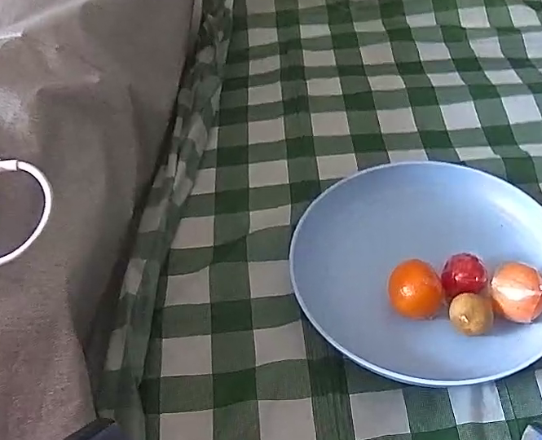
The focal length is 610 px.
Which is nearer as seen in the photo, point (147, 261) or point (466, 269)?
point (466, 269)

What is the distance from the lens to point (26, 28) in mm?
405

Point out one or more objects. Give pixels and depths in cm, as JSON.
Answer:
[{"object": "blue plate", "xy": [345, 225], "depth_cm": 43.9}, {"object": "small tan fruit", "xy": [469, 312], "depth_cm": 36.3}, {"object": "wrapped orange fruit", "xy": [521, 292], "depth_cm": 35.7}]

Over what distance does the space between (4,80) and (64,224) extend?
0.390 feet

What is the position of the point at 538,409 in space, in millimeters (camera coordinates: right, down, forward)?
(163, 115, 332)

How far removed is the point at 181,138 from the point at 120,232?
14.1 centimetres

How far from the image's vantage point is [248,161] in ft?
1.714

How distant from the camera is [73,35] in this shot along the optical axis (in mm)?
415

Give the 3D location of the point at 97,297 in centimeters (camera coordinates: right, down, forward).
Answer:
(-10.6, 4.6, 35.8)

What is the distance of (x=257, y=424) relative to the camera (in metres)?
0.343

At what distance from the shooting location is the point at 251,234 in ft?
1.488

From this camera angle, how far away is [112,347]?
1.212ft

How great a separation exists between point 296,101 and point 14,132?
299 mm

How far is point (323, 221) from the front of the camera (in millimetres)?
435

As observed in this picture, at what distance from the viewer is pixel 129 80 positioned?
1.466 feet

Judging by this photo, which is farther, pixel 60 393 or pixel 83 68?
pixel 83 68

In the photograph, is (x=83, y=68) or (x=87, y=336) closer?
(x=87, y=336)

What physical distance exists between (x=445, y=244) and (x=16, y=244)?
291 millimetres
